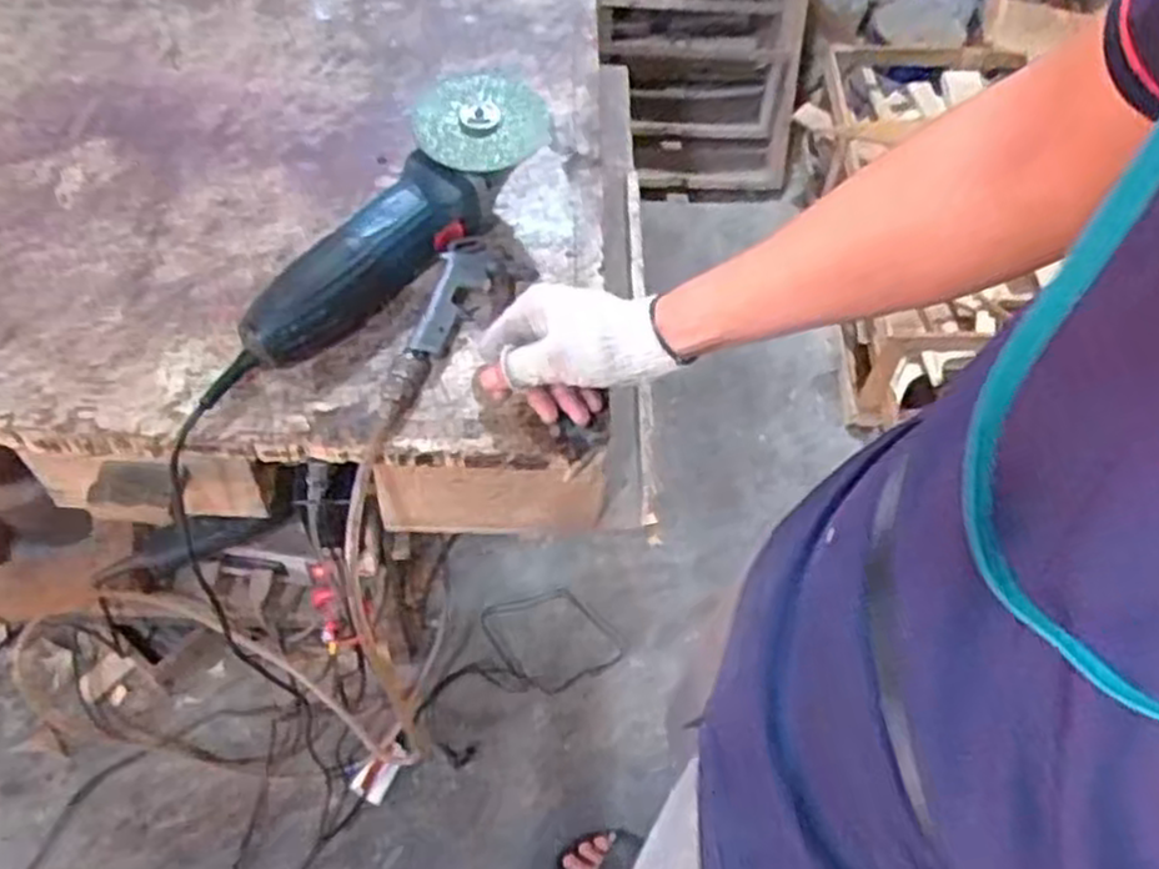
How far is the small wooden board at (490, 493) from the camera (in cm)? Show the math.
Endpoints: (377, 497), (605, 496)
True size ≈ 17.5 cm
Size in pixels = √((605 − 377)² + (497 − 496)²) = 228 px
Focal length ≈ 960 px
Distance = focal length × true size ÷ size in pixels = 960 × 17.5 ÷ 228 = 73.7 cm
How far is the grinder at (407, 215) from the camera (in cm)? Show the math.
Endpoints: (519, 79), (281, 366)
True size ≈ 27.5 cm
Size in pixels = √((519 − 281)² + (366 − 79)²) = 373 px
Distance = focal length × true size ÷ size in pixels = 960 × 27.5 ÷ 373 = 70.8 cm
